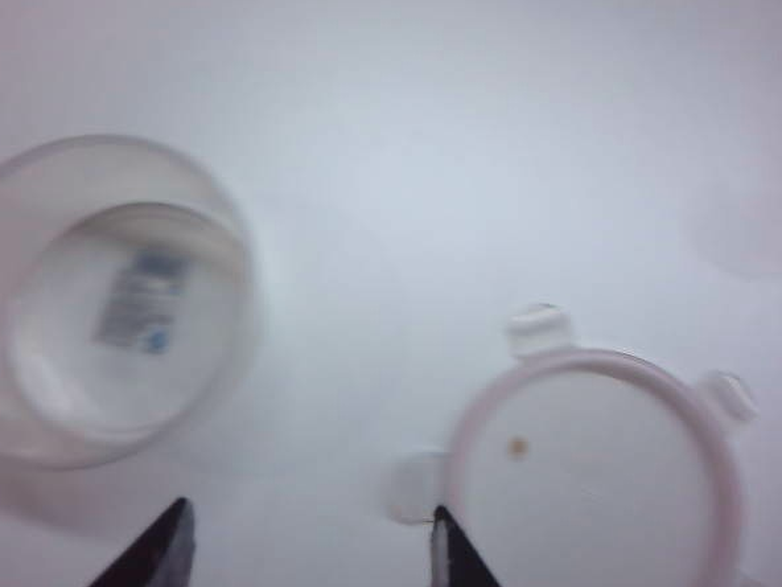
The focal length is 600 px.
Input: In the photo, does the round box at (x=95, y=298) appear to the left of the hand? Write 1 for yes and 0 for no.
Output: 1
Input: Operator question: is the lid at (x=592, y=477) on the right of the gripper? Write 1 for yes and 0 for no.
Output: 1
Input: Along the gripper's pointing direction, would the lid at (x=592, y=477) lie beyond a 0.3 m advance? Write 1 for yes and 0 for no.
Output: 0
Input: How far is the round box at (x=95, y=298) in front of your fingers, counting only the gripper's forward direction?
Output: ~8.7 in
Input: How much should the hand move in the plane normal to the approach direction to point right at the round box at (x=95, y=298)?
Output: left 5.9 in, down 4.4 in
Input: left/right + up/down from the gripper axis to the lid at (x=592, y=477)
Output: right 5.0 in, down 7.1 in
